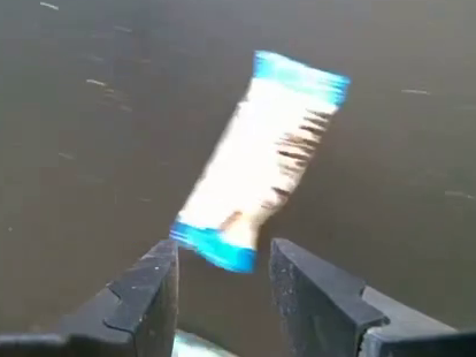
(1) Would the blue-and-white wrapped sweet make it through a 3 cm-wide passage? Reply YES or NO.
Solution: NO
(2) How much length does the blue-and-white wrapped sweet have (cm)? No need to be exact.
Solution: 10 cm
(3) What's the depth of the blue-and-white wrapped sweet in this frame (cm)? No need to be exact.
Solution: 16 cm
